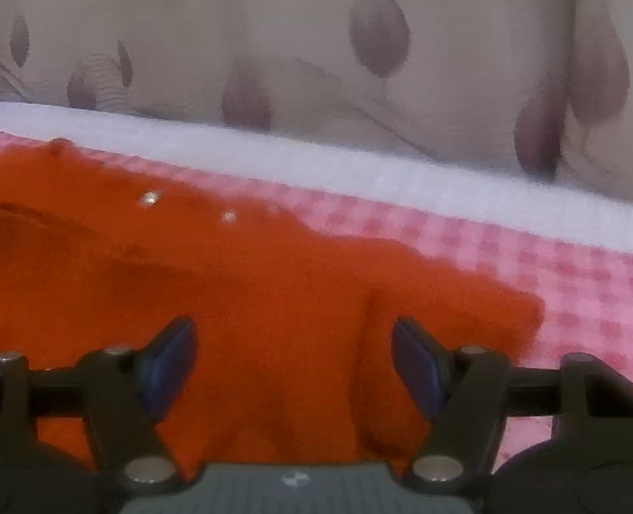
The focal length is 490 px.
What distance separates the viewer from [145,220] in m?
0.28

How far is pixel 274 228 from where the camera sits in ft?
0.89

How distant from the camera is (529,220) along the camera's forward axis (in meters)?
0.32

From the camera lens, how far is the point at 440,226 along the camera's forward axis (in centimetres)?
31.8

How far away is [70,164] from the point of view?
12.53 inches

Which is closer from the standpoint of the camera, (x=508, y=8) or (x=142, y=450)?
(x=142, y=450)

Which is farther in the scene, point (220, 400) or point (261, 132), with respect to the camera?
point (261, 132)

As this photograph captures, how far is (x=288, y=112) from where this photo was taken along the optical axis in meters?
0.44

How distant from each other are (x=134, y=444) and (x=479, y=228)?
11.43 inches

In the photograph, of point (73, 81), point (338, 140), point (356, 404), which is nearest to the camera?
point (356, 404)

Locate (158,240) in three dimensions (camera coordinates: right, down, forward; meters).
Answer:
(-0.087, -0.008, 0.260)

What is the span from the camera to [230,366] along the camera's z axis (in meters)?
0.19

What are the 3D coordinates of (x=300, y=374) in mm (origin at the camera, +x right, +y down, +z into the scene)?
(-6, 45, 183)

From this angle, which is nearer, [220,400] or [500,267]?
[220,400]

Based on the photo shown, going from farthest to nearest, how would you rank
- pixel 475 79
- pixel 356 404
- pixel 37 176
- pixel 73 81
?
pixel 73 81 > pixel 475 79 > pixel 37 176 > pixel 356 404

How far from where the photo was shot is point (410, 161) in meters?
0.40

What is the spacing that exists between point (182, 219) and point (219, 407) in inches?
5.36

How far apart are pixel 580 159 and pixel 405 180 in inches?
5.59

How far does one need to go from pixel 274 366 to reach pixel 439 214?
190 millimetres

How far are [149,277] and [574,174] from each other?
1.039 ft

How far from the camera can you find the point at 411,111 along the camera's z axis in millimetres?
396

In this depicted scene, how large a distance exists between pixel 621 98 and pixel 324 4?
0.824 ft

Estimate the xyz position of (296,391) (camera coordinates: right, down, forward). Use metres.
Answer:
(-0.007, 0.050, 0.179)
